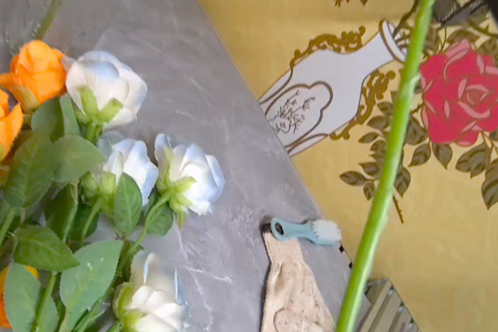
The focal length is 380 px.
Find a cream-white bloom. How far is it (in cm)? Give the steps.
Pixel: (106, 89)
Edge pixels: (83, 114), (126, 66)
Size in the image = √((126 − 83)² + (114 − 66)²) = 64 px
Real size ≈ 5.6 cm
Distance from the camera = focal length × real size ÷ size in the image = 380 × 5.6 ÷ 64 = 33.2 cm
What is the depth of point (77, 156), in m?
0.30
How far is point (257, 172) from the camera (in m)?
0.55
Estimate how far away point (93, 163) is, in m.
0.30
